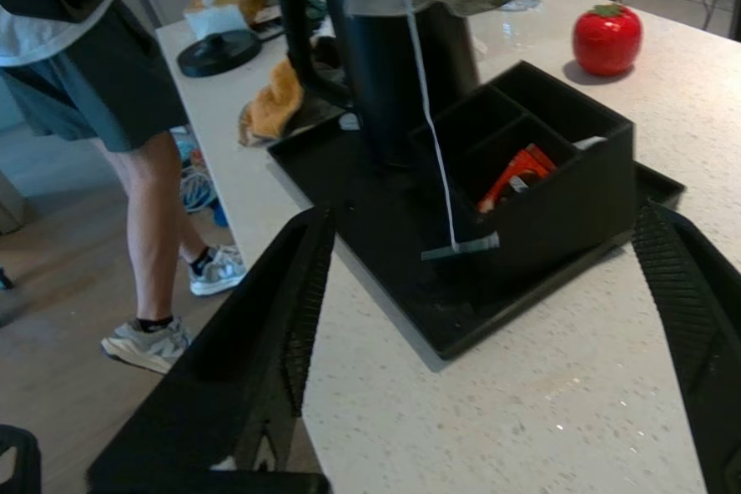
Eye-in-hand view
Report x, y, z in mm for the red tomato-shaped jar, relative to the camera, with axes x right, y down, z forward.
(169, -220, 578)
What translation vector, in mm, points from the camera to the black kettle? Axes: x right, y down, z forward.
(-64, -131, 492)
